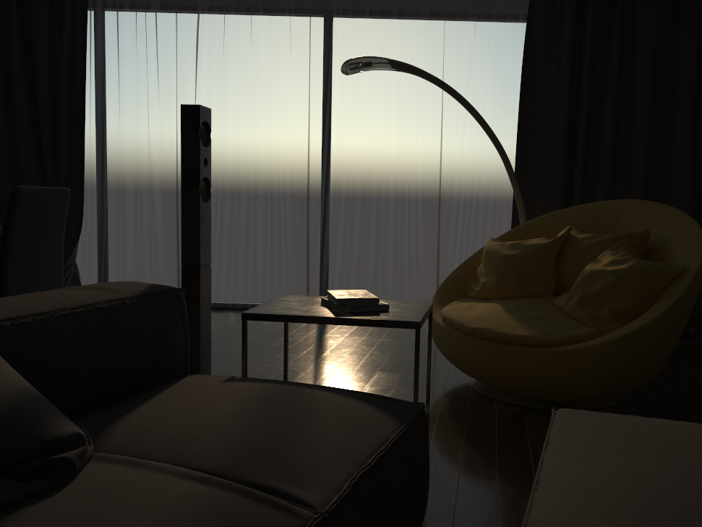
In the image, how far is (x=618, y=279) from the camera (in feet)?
9.05

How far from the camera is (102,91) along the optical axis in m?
5.53

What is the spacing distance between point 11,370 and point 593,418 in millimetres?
1325

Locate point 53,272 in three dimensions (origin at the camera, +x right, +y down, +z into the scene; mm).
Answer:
(-1406, 43, 3203)

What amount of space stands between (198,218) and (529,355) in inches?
58.1

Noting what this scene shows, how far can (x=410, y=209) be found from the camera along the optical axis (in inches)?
209

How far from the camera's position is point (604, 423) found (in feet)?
5.07

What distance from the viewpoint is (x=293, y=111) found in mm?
5297

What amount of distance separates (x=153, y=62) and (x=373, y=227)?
2243 mm

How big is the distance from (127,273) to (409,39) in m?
3.05

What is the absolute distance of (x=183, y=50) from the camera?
5.38 metres

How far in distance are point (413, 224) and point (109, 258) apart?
102 inches

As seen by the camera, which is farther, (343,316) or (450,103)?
(450,103)

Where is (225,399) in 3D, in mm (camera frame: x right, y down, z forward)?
(-308, 336, 1622)

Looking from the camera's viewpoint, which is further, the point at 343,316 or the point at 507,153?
the point at 507,153

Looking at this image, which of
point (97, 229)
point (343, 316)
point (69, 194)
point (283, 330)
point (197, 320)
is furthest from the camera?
point (97, 229)

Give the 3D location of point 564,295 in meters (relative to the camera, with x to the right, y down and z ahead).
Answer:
(1.05, 0.16, 3.04)

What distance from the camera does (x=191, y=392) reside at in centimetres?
171

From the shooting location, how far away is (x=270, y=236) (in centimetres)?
543

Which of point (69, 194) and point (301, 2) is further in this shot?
point (301, 2)

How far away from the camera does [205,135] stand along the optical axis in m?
2.43

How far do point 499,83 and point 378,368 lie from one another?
2.76 m

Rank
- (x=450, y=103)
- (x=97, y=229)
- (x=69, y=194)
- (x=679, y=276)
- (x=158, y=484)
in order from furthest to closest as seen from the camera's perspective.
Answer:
(x=97, y=229)
(x=450, y=103)
(x=69, y=194)
(x=679, y=276)
(x=158, y=484)
